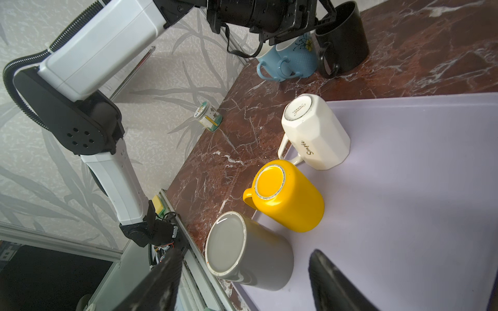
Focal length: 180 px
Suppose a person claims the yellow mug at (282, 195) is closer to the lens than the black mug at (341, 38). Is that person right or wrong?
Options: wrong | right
right
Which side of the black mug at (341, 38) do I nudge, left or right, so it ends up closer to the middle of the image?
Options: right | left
right
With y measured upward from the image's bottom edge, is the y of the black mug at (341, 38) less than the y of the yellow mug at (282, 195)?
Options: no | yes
no
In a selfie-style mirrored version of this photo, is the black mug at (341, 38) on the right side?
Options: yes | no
no
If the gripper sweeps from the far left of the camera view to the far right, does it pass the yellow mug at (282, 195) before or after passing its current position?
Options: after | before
after
